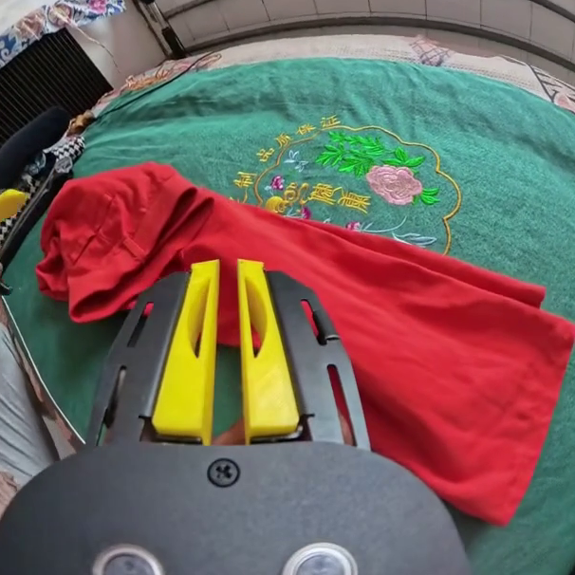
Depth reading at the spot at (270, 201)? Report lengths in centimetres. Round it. 47cm
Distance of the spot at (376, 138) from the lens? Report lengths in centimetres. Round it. 48cm
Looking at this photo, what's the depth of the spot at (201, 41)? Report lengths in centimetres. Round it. 139cm
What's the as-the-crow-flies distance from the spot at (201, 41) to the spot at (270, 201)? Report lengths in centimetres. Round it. 200cm
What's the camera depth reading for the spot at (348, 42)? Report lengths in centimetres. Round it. 72cm
